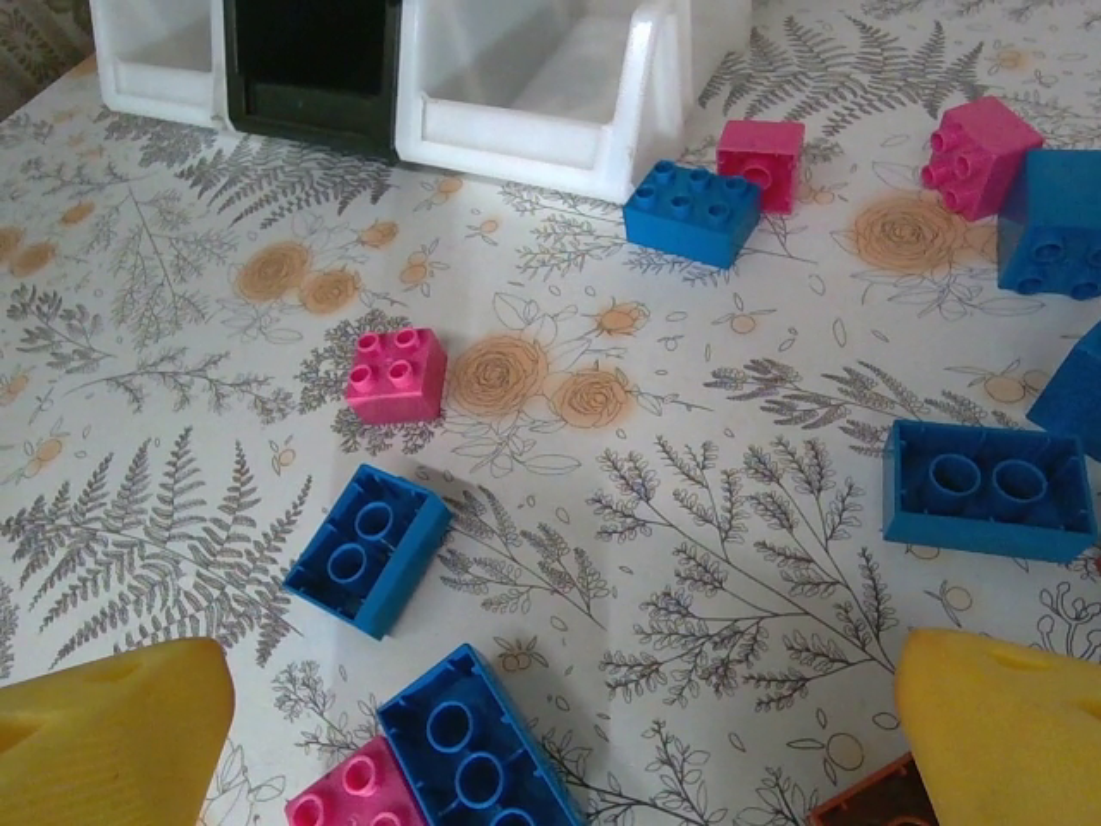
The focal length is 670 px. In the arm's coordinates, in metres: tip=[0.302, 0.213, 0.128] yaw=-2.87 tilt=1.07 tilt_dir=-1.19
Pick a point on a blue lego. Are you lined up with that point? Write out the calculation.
Blue lego: pixel (694, 214)
Where the gripper would land if lowered straight down: (649, 774)
Error right in the picture ≈ 0.039 m
Error up in the picture ≈ 0.194 m
Picture right, in the arm's axes = (cos(yaw), sin(yaw)) = (cos(-2.87), sin(-2.87)) = (-0.963, -0.268)
Picture up, in the arm's axes = (-sin(yaw), cos(yaw)) = (0.268, -0.963)
Move = error right × picture right + error up × picture up = 0.039 × (-0.963, -0.268) + 0.194 × (0.268, -0.963) = (0.014, -0.197) m
New position = tip + move = (0.302, 0.213) + (0.014, -0.197) = (0.316, 0.016) m
Distance to move = √(0.014² + (-0.197)²) = 0.197 m
Lined up (within 0.02 m)? 0.197 ≥ 0.02, so no
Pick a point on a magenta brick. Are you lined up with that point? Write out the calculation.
Magenta brick: pixel (981, 145)
Where the gripper would land if lowered straight down: (649, 774)
Error right in the picture ≈ 0.143 m
Error up in the picture ≈ 0.190 m
Picture right, in the arm's axes = (cos(yaw), sin(yaw)) = (cos(-2.87), sin(-2.87)) = (-0.963, -0.268)
Picture up, in the arm's axes = (-sin(yaw), cos(yaw)) = (0.268, -0.963)
Move = error right × picture right + error up × picture up = 0.143 × (-0.963, -0.268) + 0.190 × (0.268, -0.963) = (-0.087, -0.221) m
New position = tip + move = (0.302, 0.213) + (-0.087, -0.221) = (0.215, -0.008) m
Distance to move = √((-0.087)² + (-0.221)²) = 0.238 m
Lined up (within 0.02 m)? 0.238 ≥ 0.02, so no
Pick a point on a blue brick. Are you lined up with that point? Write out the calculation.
Blue brick: pixel (369, 554)
Where the gripper would land if lowered straight down: (649, 774)
Error right in the picture ≈ -0.081 m
Error up in the picture ≈ 0.063 m
Picture right, in the arm's axes = (cos(yaw), sin(yaw)) = (cos(-2.87), sin(-2.87)) = (-0.963, -0.268)
Picture up, in the arm's axes = (-sin(yaw), cos(yaw)) = (0.268, -0.963)
Move = error right × picture right + error up × picture up = -0.081 × (-0.963, -0.268) + 0.063 × (0.268, -0.963) = (0.095, -0.039) m
New position = tip + move = (0.302, 0.213) + (0.095, -0.039) = (0.397, 0.174) m
Distance to move = √(0.095² + (-0.039)²) = 0.103 m
Lined up (within 0.02 m)? 0.103 ≥ 0.02, so no
